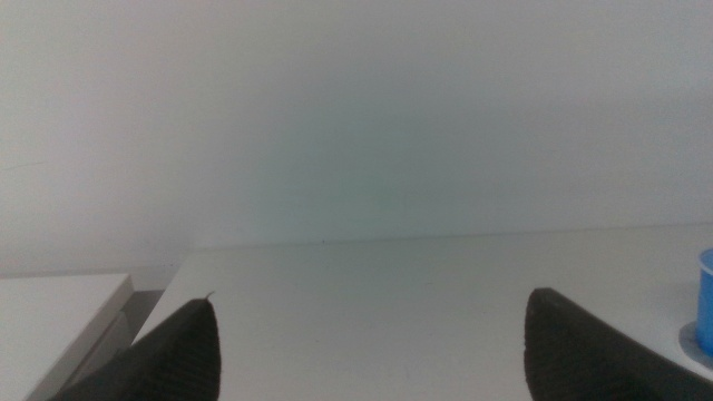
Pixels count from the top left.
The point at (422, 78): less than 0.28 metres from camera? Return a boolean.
false

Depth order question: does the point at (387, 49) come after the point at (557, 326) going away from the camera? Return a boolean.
true

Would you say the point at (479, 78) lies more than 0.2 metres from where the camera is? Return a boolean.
true

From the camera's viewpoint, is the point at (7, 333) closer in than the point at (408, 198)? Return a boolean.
true

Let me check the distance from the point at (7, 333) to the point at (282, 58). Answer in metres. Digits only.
0.402

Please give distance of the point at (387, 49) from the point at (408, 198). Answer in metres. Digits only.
0.187

